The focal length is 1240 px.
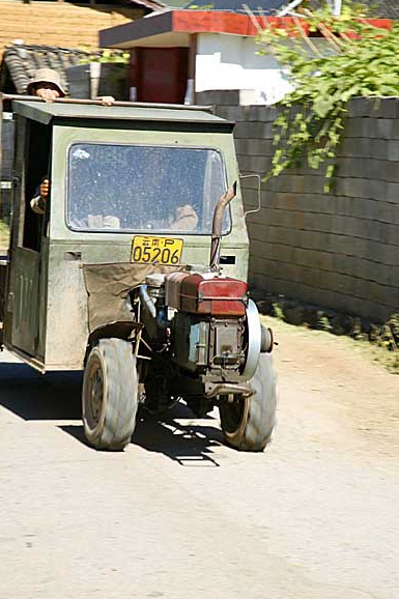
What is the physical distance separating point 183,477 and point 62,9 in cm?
3091

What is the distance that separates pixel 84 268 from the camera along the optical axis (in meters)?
8.07

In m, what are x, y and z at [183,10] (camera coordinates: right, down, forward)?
(-0.21, -3.83, 16.44)

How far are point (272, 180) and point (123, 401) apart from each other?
7.05 m

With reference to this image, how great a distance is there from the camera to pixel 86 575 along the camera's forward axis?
5.41 metres

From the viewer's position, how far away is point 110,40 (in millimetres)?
19641

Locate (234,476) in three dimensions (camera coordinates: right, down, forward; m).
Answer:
(0.21, 1.04, 7.29)

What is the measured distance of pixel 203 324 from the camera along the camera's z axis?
23.6 feet

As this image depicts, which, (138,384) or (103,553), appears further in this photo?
(138,384)

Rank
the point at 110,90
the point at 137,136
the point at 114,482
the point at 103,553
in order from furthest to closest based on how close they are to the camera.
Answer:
the point at 110,90
the point at 137,136
the point at 114,482
the point at 103,553

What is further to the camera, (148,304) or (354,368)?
(354,368)

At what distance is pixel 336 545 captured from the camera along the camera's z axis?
19.8 feet

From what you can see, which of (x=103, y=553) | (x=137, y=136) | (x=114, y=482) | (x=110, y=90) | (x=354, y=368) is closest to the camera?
(x=103, y=553)

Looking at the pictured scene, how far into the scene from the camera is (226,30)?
16.9 meters

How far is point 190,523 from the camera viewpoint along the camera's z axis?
6.28m

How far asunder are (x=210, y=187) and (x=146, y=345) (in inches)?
53.8

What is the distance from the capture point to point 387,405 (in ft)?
31.0

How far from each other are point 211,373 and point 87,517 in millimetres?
1344

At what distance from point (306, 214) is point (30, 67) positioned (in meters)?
12.6

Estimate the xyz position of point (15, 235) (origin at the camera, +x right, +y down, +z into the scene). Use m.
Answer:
(-1.31, -0.45, 8.81)

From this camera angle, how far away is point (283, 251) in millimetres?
13943

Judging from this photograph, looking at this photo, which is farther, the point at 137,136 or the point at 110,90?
the point at 110,90

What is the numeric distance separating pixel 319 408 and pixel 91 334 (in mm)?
2277
